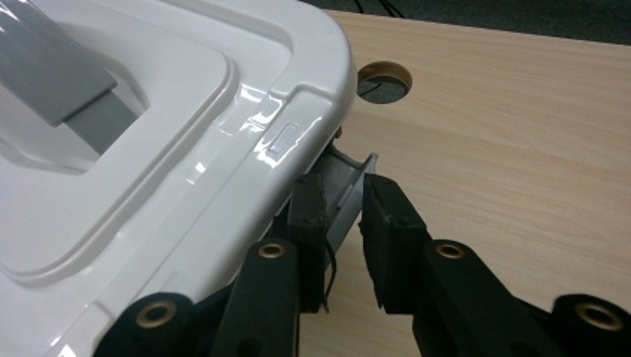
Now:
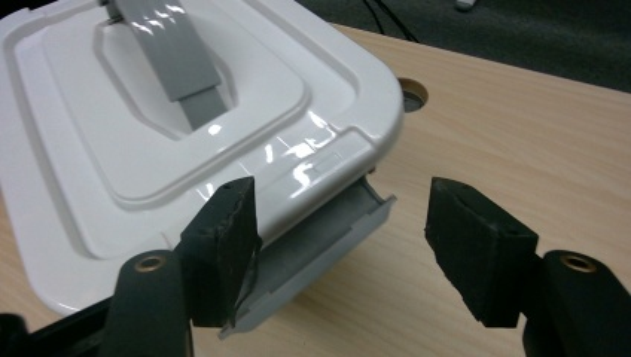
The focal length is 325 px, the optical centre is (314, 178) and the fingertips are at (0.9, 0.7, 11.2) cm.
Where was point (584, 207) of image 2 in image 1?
[611, 197]
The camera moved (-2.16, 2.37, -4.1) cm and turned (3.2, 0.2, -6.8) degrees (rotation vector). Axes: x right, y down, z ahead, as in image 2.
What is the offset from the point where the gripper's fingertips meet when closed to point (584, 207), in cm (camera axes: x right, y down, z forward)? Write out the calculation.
Same point in image 1: (611, 197)
Lens distortion: small
Without the rotation = (611, 197) rotated by (-3.2, -0.2, 6.8) degrees = (606, 250)
Disparity in y = 250 - 207 = 43 px
Pixels from centre = 250 - 178 = 72 px
Depth = (focal length · move down - pixels from centre · move ahead) / disparity = (325 · 2.37 - 72 · (-4.1)) / 43 = (770.25 - (-295.2)) / 43 = 1065.45 / 43 = 24.8 cm
Right of the camera ≈ 20.8 cm
Down from the camera ≈ 2.3 cm
Offset = (right, down, depth) - fingertips = (20.8, 2.3, 24.8) - (0.9, 0.7, 11.2) = (19.9, 1.6, 13.6) cm
Between the fingers? no
